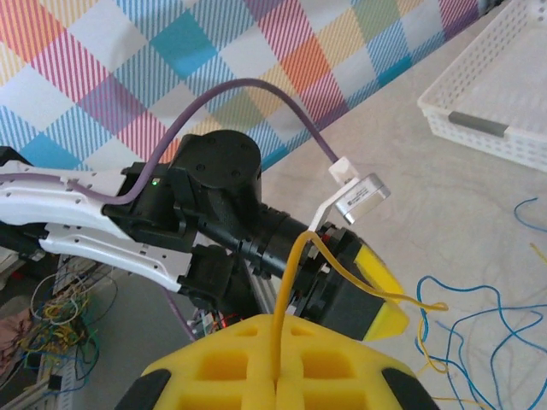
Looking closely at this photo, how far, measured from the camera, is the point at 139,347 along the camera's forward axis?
2.150ft

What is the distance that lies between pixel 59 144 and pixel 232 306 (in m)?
0.45

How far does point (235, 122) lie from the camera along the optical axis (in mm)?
724

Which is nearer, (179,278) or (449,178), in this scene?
(179,278)

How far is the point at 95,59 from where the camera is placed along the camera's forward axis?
0.57 m

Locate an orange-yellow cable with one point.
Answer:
(286, 291)

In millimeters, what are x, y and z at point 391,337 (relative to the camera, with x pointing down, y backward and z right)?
(174, -440, 161)

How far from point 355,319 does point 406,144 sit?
1.447 ft

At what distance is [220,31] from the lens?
60.1 cm

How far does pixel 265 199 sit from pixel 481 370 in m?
0.46

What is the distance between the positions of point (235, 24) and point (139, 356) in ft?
2.12

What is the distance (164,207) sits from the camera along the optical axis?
30.9 cm

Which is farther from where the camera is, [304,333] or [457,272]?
[457,272]

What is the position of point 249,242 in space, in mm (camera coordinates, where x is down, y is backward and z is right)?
(32, -298, -17)

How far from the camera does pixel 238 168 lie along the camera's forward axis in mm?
246

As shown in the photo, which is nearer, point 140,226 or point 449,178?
point 140,226

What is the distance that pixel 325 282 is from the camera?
258mm

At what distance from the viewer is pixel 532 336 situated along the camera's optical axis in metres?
0.37
